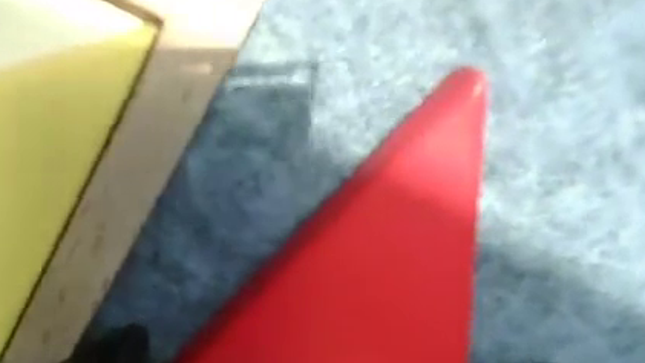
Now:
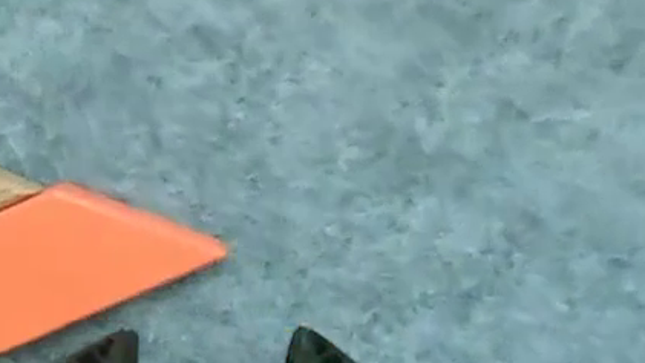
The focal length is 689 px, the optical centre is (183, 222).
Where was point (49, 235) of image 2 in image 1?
out of view
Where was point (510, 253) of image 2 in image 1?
out of view
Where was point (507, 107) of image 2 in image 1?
out of view
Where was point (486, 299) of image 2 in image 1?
out of view
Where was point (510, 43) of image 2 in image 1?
out of view
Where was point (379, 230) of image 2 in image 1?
out of view
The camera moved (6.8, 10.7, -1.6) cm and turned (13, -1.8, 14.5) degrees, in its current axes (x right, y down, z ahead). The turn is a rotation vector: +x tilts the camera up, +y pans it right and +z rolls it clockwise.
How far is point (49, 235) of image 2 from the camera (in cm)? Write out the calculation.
Same point in image 1: out of view, so can't triangulate
Depth ≈ 12.7 cm
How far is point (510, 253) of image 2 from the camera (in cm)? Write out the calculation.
Same point in image 1: out of view, so can't triangulate
Depth ≈ 14.0 cm
